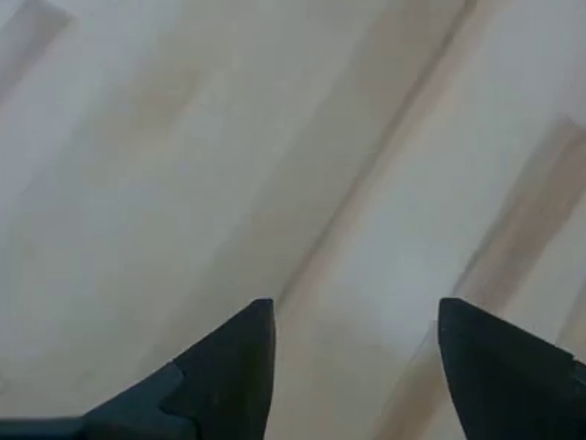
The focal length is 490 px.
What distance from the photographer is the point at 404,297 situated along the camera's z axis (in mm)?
186

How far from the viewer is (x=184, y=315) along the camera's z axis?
185 millimetres

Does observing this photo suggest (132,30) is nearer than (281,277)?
No

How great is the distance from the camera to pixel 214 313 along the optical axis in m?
0.18

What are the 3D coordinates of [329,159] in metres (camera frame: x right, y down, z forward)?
(0.015, -0.025, 0.198)

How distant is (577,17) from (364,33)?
9.6 centimetres

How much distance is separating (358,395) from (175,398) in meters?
0.13

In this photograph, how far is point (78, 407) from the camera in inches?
7.03

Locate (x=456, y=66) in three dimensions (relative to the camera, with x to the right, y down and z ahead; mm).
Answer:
(70, -66, 206)

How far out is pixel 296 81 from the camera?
0.673ft

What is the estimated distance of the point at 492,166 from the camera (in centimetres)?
19.7

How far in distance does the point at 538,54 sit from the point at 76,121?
0.649 ft

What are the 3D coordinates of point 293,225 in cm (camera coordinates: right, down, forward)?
(0.1, 0.2, 19.2)

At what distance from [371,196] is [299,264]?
0.130ft

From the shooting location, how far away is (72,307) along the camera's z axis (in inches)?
7.34

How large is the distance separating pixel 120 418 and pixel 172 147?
154mm

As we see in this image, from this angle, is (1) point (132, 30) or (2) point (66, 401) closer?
(2) point (66, 401)

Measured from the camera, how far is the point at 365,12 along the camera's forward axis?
212mm

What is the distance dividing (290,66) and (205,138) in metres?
0.05

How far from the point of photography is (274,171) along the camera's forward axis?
197 mm

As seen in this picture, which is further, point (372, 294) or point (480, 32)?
point (480, 32)
